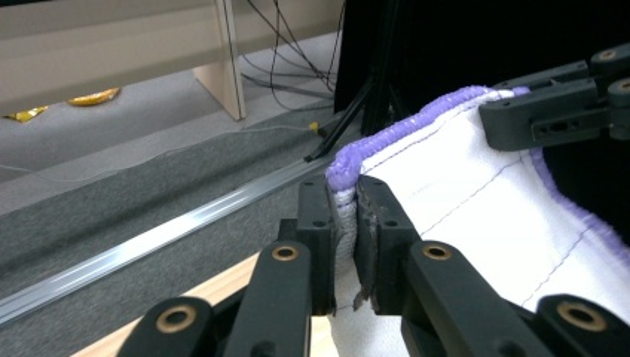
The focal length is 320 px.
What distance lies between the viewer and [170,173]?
133.9 centimetres

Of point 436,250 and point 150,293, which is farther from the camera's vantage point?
point 150,293

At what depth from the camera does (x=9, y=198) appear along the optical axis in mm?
1206

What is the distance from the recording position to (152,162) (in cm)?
138.2

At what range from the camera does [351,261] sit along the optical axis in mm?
96

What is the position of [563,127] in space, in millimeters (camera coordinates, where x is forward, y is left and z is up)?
(128, -100, 21)

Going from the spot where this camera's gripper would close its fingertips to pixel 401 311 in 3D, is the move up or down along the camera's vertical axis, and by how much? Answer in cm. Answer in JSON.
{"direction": "down", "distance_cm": 2.3}

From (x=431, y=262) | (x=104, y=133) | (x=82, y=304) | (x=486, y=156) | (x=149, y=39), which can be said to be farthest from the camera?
(x=104, y=133)

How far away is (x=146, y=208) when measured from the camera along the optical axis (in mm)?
1205

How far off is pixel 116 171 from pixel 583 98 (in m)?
1.53

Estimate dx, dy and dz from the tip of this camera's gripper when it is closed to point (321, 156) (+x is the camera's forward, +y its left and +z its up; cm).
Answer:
(130.2, -2.0, 10.3)

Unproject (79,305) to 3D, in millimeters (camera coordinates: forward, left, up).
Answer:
(933, 687, -370)

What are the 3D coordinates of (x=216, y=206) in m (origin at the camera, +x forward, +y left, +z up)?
(1.212, 0.371, -0.102)

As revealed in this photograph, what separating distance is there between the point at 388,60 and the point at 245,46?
63.9 cm

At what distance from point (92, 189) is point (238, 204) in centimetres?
58.6

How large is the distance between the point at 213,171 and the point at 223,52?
0.52m

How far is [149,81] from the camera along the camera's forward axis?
1.86m

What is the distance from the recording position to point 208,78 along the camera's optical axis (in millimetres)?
1713

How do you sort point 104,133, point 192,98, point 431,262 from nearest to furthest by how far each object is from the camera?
1. point 431,262
2. point 104,133
3. point 192,98

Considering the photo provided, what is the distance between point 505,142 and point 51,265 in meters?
1.31

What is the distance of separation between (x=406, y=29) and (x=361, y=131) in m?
0.51

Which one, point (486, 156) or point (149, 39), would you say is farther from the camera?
point (149, 39)

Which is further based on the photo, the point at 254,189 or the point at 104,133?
the point at 104,133

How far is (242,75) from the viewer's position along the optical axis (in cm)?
190.7

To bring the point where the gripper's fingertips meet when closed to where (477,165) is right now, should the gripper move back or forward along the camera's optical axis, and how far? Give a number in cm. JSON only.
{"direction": "forward", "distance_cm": 2.8}

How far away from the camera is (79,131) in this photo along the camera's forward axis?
151.3cm

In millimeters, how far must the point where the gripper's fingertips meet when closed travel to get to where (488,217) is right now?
71
